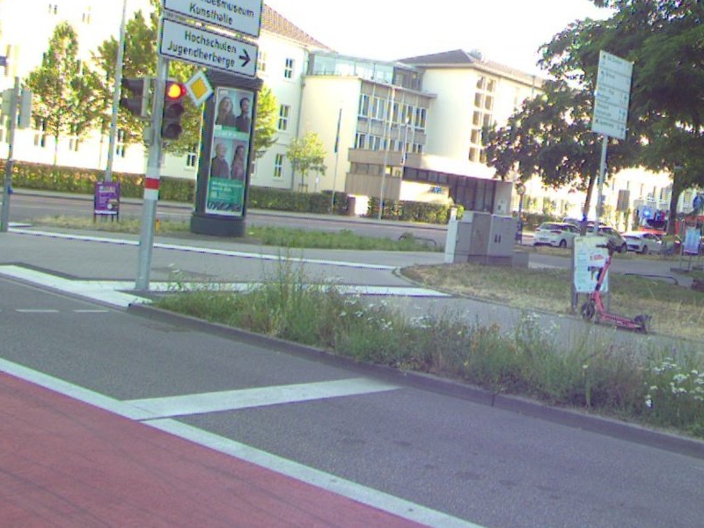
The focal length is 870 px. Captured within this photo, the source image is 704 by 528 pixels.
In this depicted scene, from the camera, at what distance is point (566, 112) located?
34281 mm

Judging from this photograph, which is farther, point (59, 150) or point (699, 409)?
point (59, 150)

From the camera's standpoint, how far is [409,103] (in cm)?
7834

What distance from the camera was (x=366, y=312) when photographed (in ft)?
32.3

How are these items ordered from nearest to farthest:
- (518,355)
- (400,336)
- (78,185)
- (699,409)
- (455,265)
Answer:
(699,409) → (518,355) → (400,336) → (455,265) → (78,185)

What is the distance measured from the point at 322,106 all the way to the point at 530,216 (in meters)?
20.3

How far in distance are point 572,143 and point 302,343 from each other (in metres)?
26.6

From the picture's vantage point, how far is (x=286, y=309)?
399 inches

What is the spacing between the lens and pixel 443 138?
7903 centimetres

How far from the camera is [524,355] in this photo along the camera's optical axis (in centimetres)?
865

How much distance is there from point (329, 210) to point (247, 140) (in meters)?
34.1

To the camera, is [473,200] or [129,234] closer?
[129,234]

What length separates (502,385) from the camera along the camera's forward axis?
8157 millimetres

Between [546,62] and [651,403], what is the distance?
32.7 meters

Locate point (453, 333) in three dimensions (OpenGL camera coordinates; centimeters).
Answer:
(108, -71, -909)

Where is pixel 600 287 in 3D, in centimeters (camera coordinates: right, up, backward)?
(374, -35, -1273)

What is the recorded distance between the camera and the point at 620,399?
7701 mm

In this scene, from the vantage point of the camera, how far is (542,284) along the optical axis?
19.2m

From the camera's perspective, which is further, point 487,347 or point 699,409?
point 487,347

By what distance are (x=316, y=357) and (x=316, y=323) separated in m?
0.65

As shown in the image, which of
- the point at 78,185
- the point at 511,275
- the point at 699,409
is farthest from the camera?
the point at 78,185

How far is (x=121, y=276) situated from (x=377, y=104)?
63.1 metres

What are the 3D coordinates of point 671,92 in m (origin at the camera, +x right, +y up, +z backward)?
(7.21, 3.71, -18.75)
